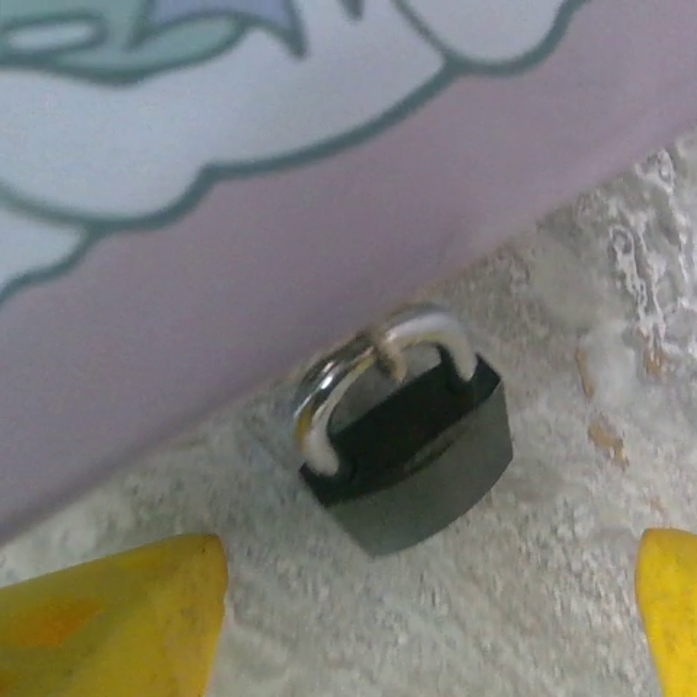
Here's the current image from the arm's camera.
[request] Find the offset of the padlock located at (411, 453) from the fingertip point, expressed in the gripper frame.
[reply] left: 0.1 in; up: 0.8 in; forward: 0.1 in
